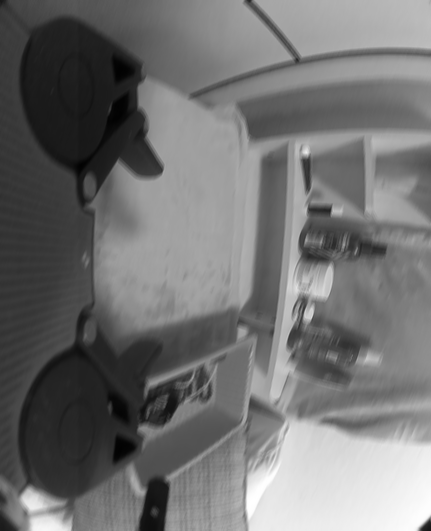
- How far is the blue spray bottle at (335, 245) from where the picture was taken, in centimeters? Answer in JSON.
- {"value_cm": 35.6}
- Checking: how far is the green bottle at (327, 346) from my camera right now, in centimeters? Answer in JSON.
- {"value_cm": 37.3}
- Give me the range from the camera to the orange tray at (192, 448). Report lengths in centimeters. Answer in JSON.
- {"value_cm": 32.2}
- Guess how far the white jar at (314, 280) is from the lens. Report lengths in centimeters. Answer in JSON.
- {"value_cm": 37.5}
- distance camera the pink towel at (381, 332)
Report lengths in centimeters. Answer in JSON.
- {"value_cm": 34.2}
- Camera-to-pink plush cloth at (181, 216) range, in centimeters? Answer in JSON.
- {"value_cm": 32.4}
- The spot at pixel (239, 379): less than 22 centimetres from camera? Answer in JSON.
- {"value": false}
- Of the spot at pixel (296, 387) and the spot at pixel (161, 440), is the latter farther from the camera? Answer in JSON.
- {"value": false}
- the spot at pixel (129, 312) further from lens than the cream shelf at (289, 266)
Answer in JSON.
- {"value": false}
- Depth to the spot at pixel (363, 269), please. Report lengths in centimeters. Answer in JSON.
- {"value_cm": 36.3}
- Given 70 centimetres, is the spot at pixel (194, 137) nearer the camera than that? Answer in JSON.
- {"value": true}
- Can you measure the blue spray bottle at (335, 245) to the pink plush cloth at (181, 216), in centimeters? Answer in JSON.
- {"value_cm": 23.4}
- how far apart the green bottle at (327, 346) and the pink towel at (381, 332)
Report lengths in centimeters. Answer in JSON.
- {"value_cm": 9.8}
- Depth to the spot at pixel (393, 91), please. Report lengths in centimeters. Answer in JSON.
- {"value_cm": 28.9}
